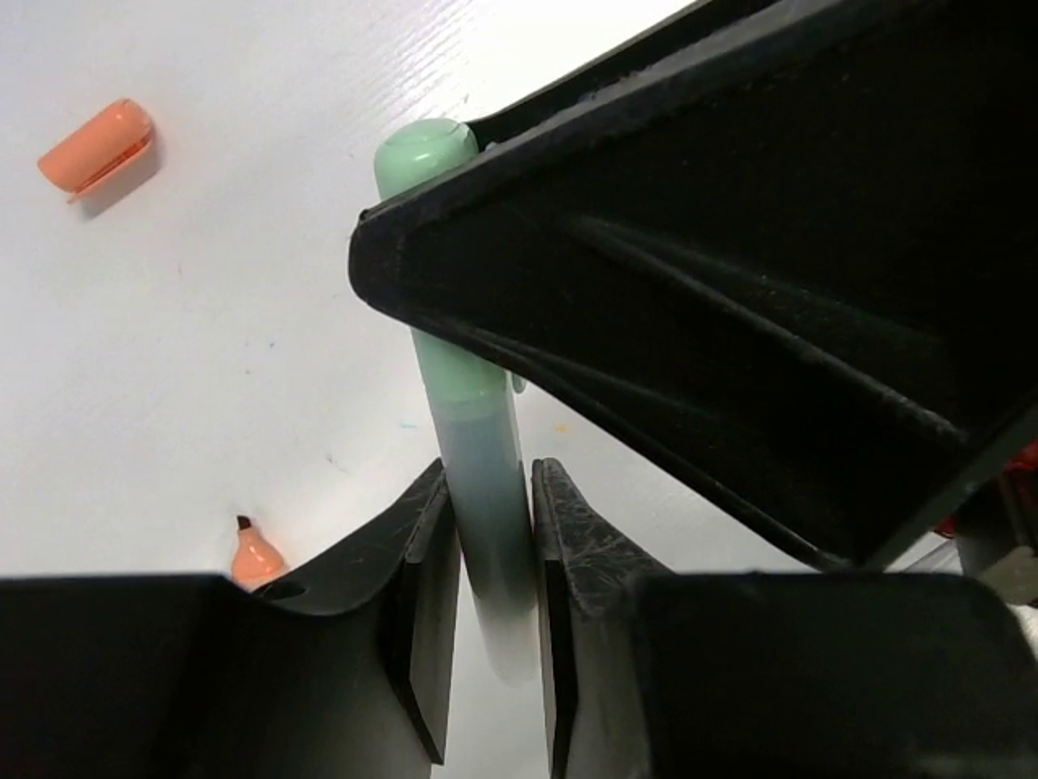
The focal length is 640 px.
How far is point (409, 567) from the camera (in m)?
0.083
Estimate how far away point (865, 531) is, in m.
0.074
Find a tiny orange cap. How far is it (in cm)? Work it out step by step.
Location: (117, 137)
Edge pixels: (55, 184), (146, 114)
Apparent size = √((146 - 55)² + (184 - 114)²) = 115 px
Physical size ≈ 4.3 cm
Distance from the camera = focal length × physical size / apparent size = 640 × 4.3 / 115 = 23.9 cm
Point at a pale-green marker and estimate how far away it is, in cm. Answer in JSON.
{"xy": [466, 388], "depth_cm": 10.5}
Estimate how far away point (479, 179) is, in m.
0.076
